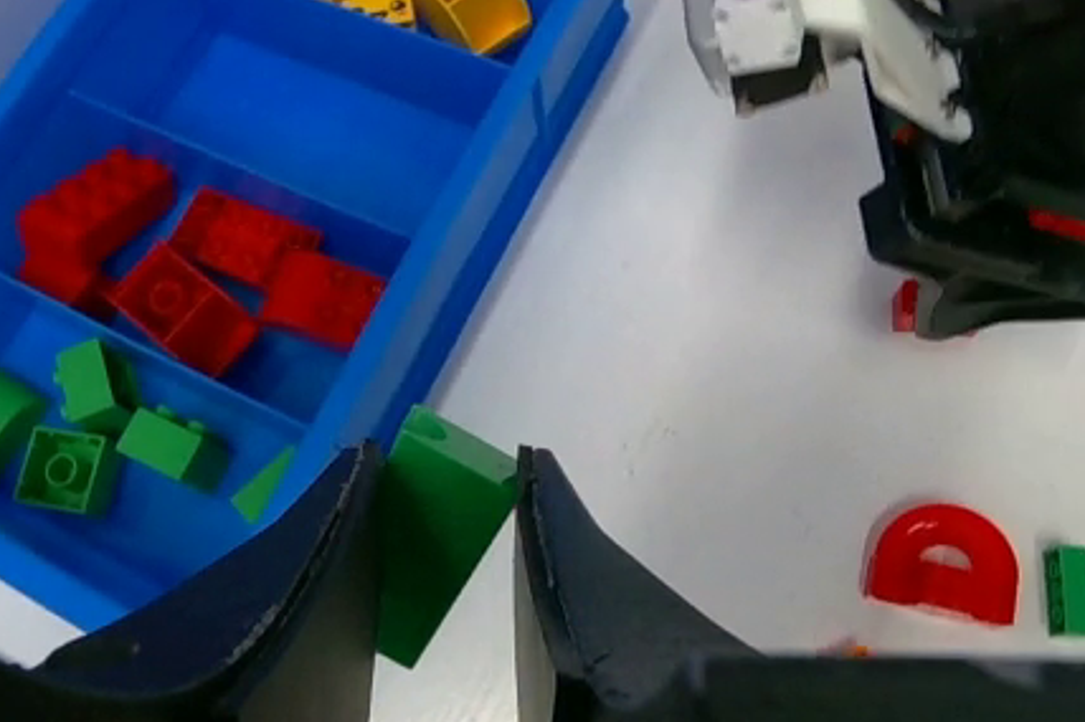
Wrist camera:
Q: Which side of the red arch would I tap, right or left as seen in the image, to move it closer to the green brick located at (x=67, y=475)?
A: Right
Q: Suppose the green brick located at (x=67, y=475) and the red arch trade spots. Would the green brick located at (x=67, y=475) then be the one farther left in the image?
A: No
